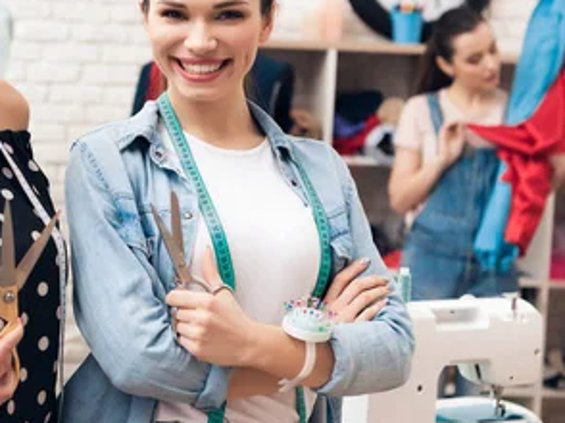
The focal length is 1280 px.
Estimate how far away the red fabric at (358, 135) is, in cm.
522.7
